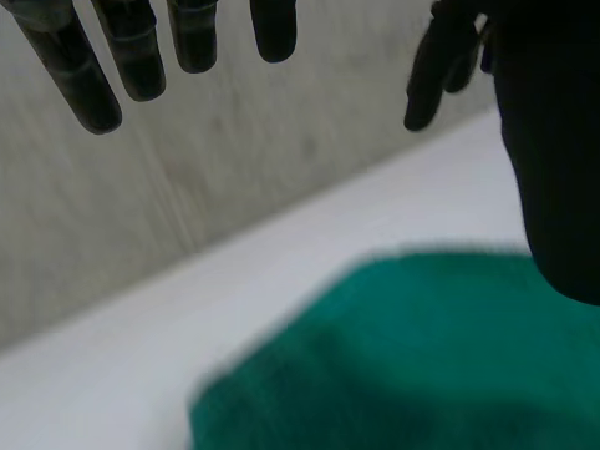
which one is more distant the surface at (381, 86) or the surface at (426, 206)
the surface at (381, 86)
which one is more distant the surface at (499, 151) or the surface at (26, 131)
the surface at (499, 151)
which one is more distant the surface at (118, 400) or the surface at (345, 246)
the surface at (345, 246)
